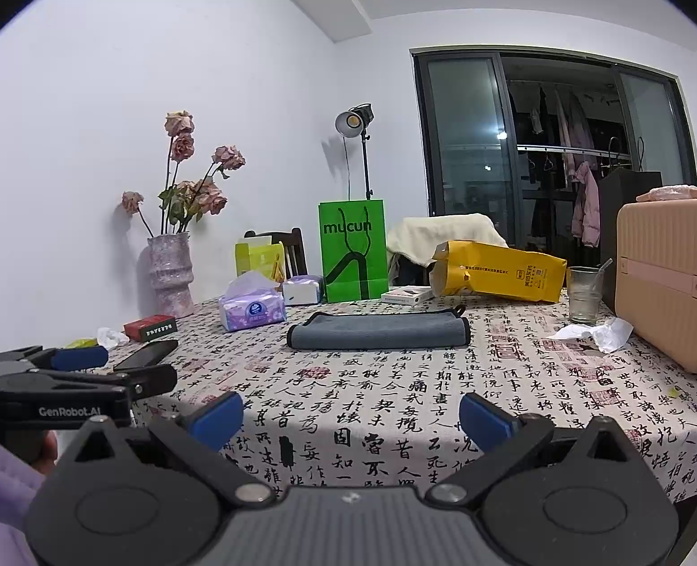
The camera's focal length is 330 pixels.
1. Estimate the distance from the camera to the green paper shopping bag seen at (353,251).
89.9 cm
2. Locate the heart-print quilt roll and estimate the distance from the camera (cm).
Not in the image
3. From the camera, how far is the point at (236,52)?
121.2 cm
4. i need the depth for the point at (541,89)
271.6 cm
